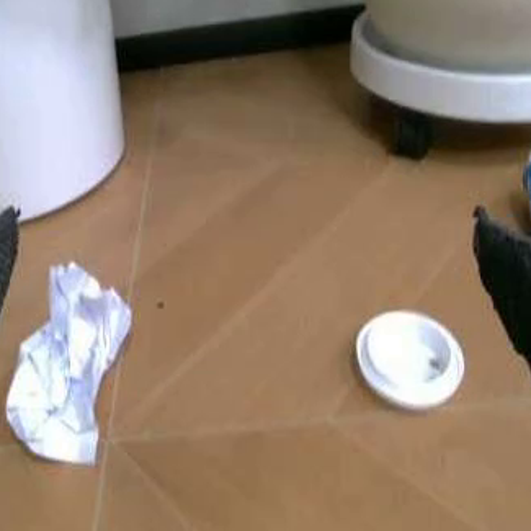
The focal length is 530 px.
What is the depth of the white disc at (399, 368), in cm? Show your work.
Real size: about 9.1 cm
Edges: (375, 393), (443, 325)
Size in pixels = sqrt((443 - 375)^2 + (393 - 325)^2) = 96 px
Distance = focal length * real size / size in pixels = 530 * 9.1 / 96 = 50.2 cm
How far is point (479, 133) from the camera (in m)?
0.809
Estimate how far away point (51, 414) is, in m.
0.486
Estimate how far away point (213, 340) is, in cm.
56.4
